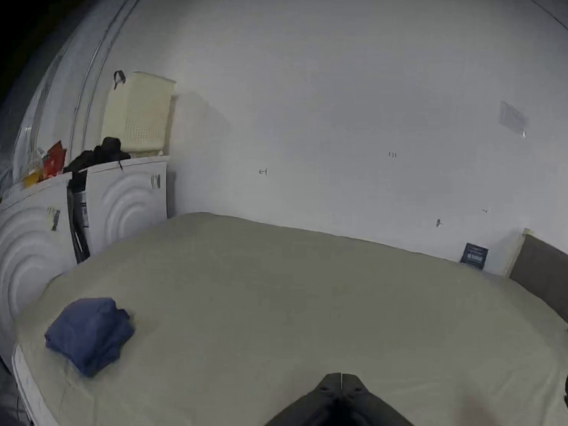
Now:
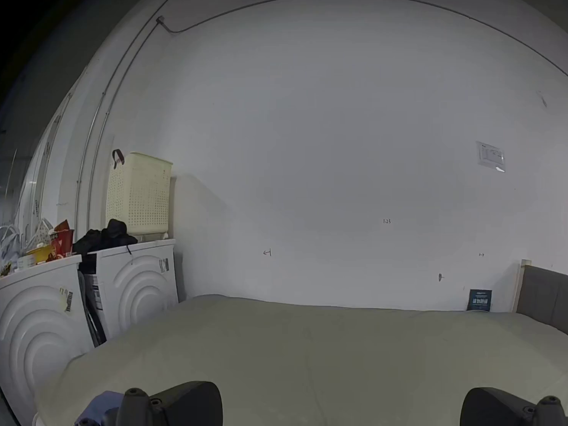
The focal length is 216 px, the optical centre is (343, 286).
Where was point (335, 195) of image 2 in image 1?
[342, 121]
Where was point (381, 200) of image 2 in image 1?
[390, 133]
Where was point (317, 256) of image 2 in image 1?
[314, 180]
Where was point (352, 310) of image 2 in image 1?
[342, 238]
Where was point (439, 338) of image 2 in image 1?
[427, 278]
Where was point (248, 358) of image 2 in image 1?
[226, 266]
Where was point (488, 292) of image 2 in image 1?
[485, 251]
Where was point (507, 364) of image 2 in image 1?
[493, 319]
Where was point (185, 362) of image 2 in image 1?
[162, 269]
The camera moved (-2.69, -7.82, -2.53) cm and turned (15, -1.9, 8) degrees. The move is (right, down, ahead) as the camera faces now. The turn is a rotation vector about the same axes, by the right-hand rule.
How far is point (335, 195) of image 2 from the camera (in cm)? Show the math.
Same point in image 1: (342, 121)
Lens distortion: too large to triangulate
Estimated depth ~ 107.7 cm
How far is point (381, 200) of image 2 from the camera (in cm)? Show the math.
Same point in image 1: (390, 133)
Lens distortion: too large to triangulate
Estimated depth ~ 107.8 cm
